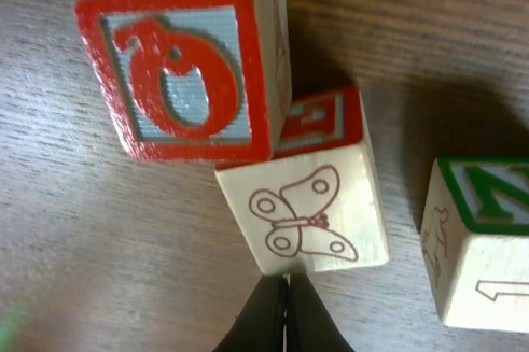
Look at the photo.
> The beige block at (x=519, y=281), left or right of the fingertips, and how much, in centimetres? A rough figure will do.
5 centimeters right.
> Quick sanity check: is the butterfly block at (x=302, y=196) closer than 8.2 centimeters to the end effector tips? Answer yes or no.
Yes.
> Estimate the distance from the camera to the beige block at (x=519, y=281). [centimetres] A rough figure will do.
7 centimeters.
